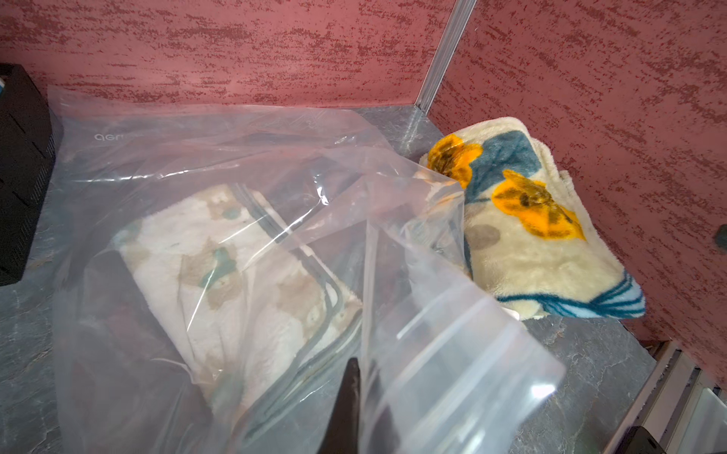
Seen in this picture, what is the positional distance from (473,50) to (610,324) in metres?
0.620

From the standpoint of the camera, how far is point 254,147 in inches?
18.28

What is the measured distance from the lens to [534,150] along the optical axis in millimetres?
351

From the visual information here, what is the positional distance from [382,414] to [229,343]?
0.243m

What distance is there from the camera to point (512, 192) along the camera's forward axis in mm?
298

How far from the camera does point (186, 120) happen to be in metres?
0.460

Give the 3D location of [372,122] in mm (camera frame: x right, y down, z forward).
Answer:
(29, -236, 626)

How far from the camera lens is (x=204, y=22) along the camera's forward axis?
0.417 meters

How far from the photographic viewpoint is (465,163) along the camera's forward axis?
0.337 meters

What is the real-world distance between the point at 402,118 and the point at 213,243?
1.798 ft

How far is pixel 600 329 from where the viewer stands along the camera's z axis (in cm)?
42.2

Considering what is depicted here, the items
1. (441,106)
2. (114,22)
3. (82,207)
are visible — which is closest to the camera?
(82,207)

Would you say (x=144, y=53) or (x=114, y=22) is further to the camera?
(x=144, y=53)

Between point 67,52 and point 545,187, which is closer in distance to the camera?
point 545,187

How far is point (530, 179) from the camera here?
322 millimetres

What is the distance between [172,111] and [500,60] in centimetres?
69.6

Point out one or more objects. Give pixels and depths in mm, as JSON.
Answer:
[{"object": "pale folded cloth", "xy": [236, 267], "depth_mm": 296}]

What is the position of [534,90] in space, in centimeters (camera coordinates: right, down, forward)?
(37.0, -26.8, 54.2)
